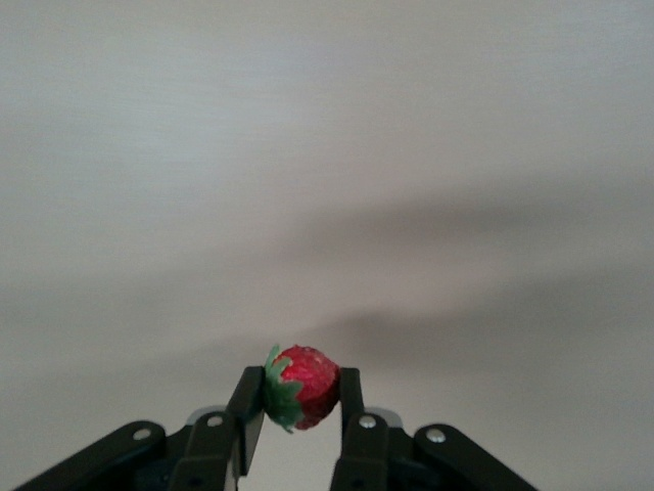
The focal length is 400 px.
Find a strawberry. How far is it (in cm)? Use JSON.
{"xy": [300, 388], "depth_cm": 14.1}
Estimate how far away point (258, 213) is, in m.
0.213
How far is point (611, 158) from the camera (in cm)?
20.0
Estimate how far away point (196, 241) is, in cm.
21.8
